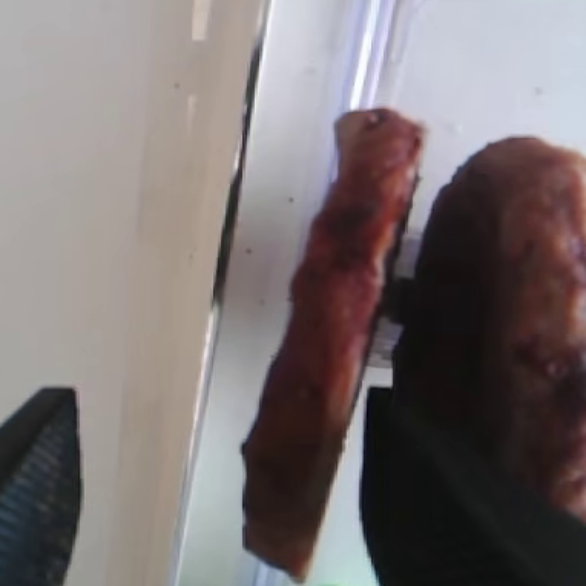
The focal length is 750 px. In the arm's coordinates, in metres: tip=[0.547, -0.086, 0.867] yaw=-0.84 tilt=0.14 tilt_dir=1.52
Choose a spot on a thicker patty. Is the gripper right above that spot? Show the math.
Thicker patty: at (525, 322)
Where the gripper would land: (248, 298)
Gap right in the picture: about 0.043 m
Gap up in the picture: about 0.024 m (measured in the arm's xy plane; from this camera angle, the point appears below the landing spot)
Picture right, in the arm's axes = (cos(yaw), sin(yaw)) = (cos(-0.84), sin(-0.84)) = (0.667, -0.745)
Picture up, in the arm's axes = (-sin(yaw), cos(yaw)) = (0.745, 0.667)
Move = gap right * picture right + gap up * picture up = 0.043 * (0.667, -0.745) + 0.024 * (0.745, 0.667) = (0.047, -0.016) m
New position = tip + move = (0.547, -0.086) + (0.047, -0.016) = (0.594, -0.102) m
Length of the move = sqrt(0.047^2 + (-0.016)^2) = 0.050 m
Lined up (within 0.02 m)? 0.050 >= 0.02, so no
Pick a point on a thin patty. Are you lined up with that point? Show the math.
Thin patty: at (329, 332)
Where the gripper would land: (248, 298)
Gap right in the picture: about 0.016 m
Gap up in the picture: about 0.023 m (measured in the arm's xy plane; from this camera angle, the point appears below the landing spot)
Picture right, in the arm's axes = (cos(yaw), sin(yaw)) = (cos(-0.84), sin(-0.84)) = (0.667, -0.745)
Picture up, in the arm's axes = (-sin(yaw), cos(yaw)) = (0.745, 0.667)
Move = gap right * picture right + gap up * picture up = 0.016 * (0.667, -0.745) + 0.023 * (0.745, 0.667) = (0.028, 0.003) m
New position = tip + move = (0.547, -0.086) + (0.028, 0.003) = (0.575, -0.083) m
Length of the move = sqrt(0.028^2 + 0.003^2) = 0.028 m
Lined up (within 0.02 m)? 0.028 >= 0.02, so no
